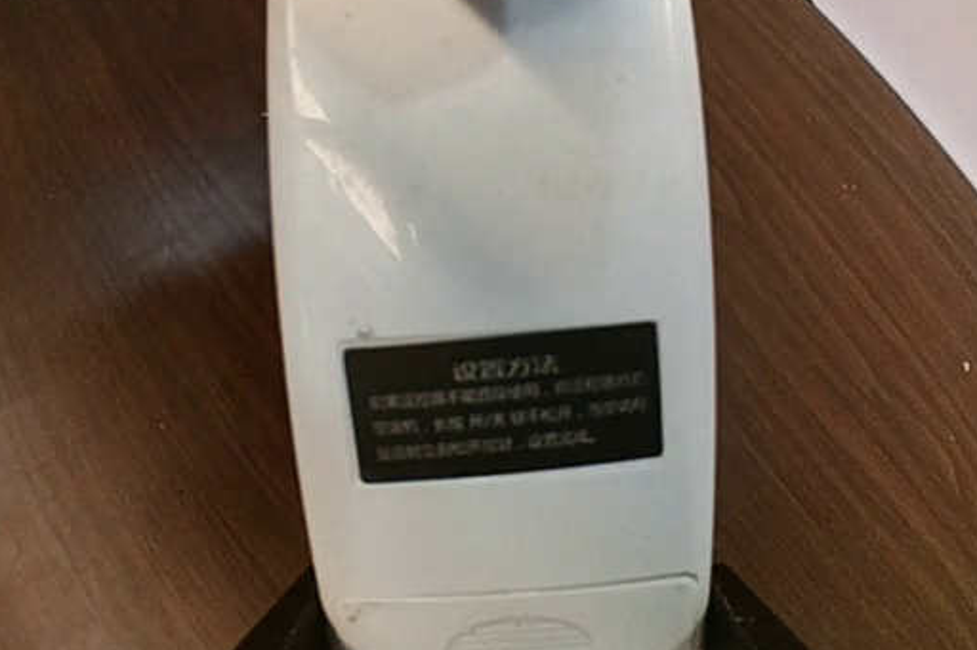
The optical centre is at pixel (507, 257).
camera frame is x right, y up, z backward. where is the black label, in cm? (0.5, -1.6, -7.3)
Please provide the camera-relative position of the white remote control as an (x, y, z) triple in cm, using the convention x right, y up, z backward. (-0.2, 1.2, -7.2)
